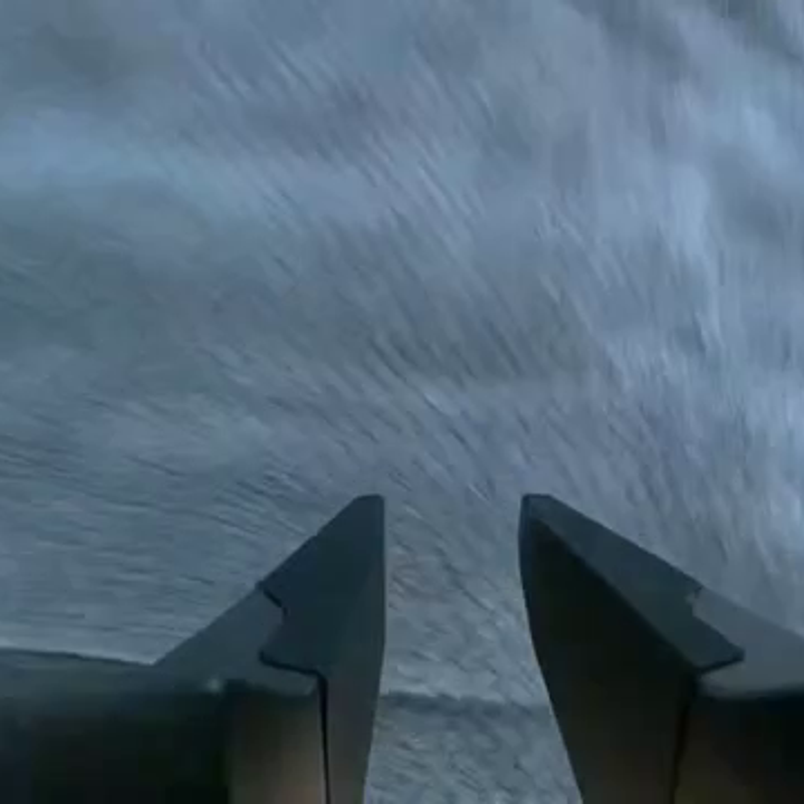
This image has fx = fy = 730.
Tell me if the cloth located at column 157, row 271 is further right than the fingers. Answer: no
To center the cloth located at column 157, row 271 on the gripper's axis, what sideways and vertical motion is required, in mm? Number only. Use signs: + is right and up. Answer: (-78, 22)
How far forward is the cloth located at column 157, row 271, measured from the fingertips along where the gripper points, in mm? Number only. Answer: 109
